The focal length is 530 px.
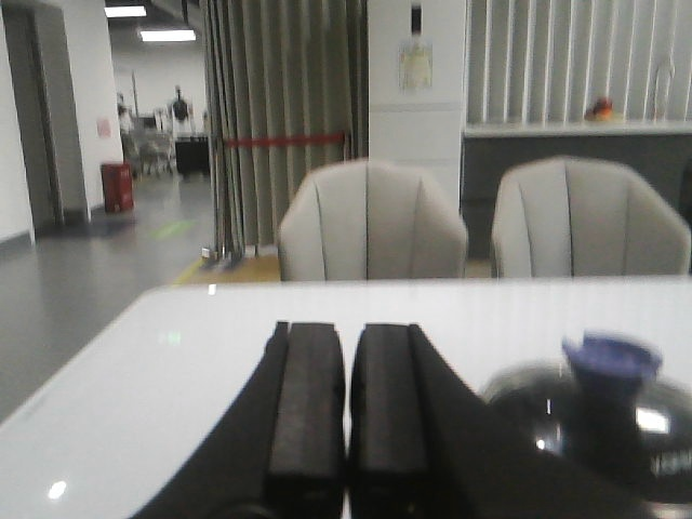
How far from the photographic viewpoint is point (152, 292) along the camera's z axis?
2.883 feet

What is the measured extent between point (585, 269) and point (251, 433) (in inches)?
56.60

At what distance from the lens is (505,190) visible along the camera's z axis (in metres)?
1.364

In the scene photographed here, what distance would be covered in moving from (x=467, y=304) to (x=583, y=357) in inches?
19.45

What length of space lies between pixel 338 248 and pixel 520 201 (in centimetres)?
48.0

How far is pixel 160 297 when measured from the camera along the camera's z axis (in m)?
0.854

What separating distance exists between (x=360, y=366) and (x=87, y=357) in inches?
24.82

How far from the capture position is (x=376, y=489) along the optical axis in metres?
0.077

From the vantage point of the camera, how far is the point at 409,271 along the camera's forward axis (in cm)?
138.5

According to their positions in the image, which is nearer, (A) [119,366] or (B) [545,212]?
(A) [119,366]

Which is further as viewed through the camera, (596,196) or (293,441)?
(596,196)

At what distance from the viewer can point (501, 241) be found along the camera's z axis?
1.281 meters

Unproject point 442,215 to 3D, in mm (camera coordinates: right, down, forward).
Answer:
(241, -50, 1333)

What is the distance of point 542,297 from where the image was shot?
0.854 m

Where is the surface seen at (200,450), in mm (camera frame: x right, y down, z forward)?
(-20, 30, 74)

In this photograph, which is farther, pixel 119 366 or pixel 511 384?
pixel 119 366

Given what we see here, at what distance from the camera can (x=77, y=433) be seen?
49.4 centimetres

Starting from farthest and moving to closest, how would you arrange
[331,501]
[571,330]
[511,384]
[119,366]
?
[571,330] > [119,366] > [511,384] > [331,501]

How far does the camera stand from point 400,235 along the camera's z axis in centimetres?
139.2

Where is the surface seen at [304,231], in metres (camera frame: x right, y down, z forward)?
(-0.108, -0.009, 1.333)

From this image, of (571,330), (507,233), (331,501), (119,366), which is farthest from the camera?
(507,233)

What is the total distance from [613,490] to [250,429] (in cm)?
5.0

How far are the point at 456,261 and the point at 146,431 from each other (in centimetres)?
93.4
